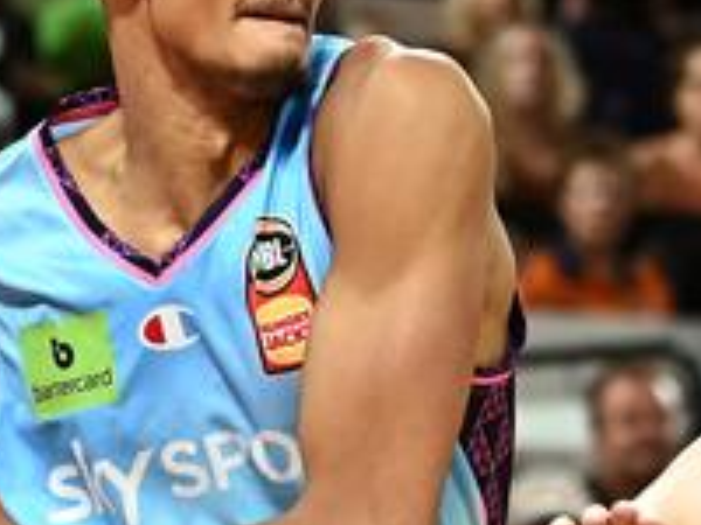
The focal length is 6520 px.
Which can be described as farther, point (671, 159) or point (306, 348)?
point (671, 159)

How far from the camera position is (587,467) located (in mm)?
16201

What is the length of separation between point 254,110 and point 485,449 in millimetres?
465

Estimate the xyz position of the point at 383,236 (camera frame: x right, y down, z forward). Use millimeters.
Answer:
(35, -27, 6766)

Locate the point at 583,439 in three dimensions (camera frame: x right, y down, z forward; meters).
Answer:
(0.59, 0.45, 16.57)

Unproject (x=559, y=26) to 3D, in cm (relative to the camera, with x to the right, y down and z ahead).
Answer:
(68, -77, 2128)

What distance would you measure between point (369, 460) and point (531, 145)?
11613mm

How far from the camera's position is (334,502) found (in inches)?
254

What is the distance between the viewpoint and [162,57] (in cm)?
729

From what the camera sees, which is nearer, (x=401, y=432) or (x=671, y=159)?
(x=401, y=432)

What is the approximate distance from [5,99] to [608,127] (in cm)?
317

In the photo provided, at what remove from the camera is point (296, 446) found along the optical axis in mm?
6991

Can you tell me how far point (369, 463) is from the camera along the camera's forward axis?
652 cm

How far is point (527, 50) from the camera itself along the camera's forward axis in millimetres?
18049

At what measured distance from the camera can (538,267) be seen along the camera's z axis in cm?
1756

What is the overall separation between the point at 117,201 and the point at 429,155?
0.60m

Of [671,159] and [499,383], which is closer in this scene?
[499,383]

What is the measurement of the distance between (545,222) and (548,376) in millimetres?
1269

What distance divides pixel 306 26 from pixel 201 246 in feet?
0.88

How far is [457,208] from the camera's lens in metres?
6.82

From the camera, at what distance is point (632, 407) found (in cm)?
1553
